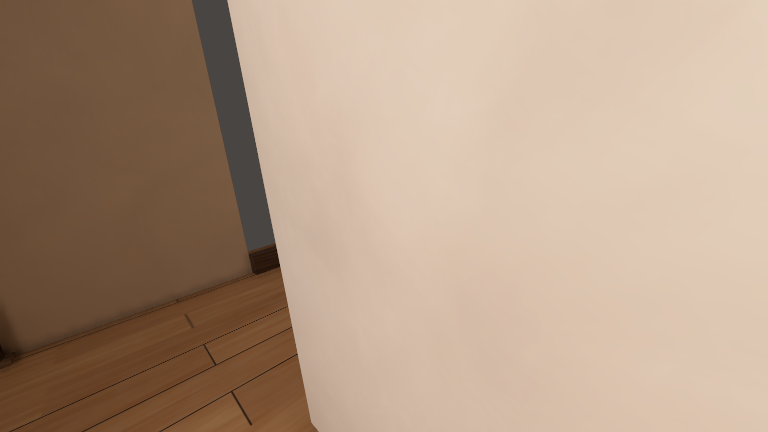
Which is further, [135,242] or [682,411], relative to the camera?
[135,242]

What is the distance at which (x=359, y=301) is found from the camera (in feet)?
1.14

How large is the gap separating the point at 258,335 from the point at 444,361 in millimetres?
819

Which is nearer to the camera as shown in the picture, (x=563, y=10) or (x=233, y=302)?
(x=563, y=10)

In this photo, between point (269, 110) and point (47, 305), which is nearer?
point (269, 110)

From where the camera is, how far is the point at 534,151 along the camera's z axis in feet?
0.56

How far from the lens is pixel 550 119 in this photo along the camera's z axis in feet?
0.53

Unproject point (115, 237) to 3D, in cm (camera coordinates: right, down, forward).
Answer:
(-92.5, 7.4, 108.4)

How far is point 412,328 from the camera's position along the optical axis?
0.29 meters

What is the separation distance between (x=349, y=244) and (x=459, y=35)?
0.22 m

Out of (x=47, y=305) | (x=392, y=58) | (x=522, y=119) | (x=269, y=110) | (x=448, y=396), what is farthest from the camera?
(x=47, y=305)

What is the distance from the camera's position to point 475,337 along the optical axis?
0.771 feet

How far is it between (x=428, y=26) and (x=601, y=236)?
0.526 ft

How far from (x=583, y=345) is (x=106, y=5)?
149.5 cm

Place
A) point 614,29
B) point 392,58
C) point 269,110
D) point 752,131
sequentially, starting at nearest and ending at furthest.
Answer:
1. point 752,131
2. point 614,29
3. point 392,58
4. point 269,110

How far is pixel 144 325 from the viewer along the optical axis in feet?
3.47

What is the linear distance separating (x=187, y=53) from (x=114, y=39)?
20.6 cm

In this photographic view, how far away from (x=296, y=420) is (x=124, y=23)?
1.31 m

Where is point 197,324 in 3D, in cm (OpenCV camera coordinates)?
(-61.0, 35.5, 102.8)

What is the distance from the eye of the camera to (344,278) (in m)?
0.36

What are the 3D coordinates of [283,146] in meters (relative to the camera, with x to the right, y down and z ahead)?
(-0.126, -0.087, 0.395)

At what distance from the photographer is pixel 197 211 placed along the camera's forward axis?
1.24m

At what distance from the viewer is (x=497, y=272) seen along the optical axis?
20.7 cm
